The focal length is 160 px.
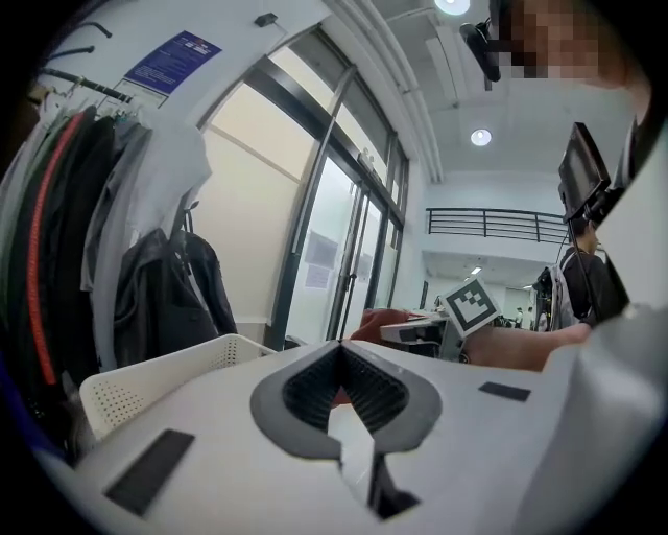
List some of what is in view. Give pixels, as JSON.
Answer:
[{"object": "basket", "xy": [145, 386]}]

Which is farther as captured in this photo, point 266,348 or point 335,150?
point 335,150

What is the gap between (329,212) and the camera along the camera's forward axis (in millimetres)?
1591

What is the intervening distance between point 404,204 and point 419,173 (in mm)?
991

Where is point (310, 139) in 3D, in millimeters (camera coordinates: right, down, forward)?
(-264, -1241, 1318)

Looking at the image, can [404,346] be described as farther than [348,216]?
No

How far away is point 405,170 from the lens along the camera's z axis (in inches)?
135.64

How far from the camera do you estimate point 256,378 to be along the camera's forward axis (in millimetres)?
60

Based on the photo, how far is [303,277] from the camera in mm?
1416

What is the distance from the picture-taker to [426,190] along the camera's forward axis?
4.01 metres

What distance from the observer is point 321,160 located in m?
1.35

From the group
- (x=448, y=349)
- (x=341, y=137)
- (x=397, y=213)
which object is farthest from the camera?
(x=397, y=213)

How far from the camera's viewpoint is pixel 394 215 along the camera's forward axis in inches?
113.29

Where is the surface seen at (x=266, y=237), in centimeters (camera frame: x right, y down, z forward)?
(-52.8, -19.7, 111.6)

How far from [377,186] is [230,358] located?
2.44 metres

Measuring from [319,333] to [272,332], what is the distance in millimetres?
666

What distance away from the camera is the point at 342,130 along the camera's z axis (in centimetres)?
146.3

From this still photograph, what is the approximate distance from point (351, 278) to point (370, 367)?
1.85 m
